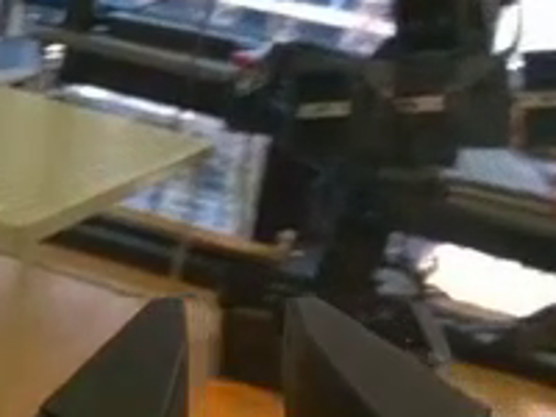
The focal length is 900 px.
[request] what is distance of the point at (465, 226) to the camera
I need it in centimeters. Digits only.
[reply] 106.5
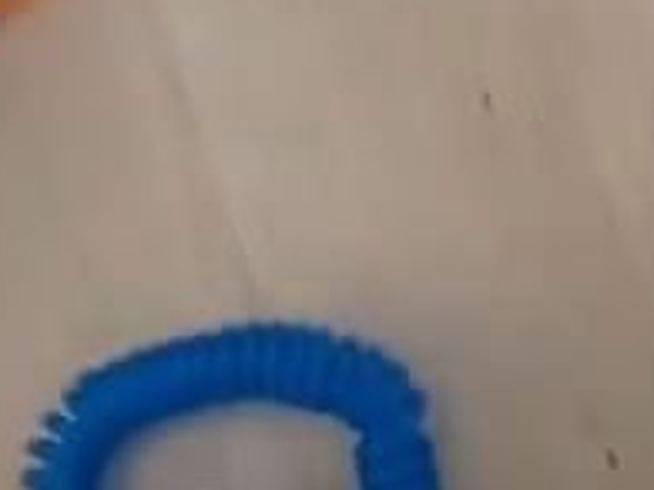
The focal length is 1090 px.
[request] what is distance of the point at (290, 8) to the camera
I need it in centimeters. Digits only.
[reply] 14.6
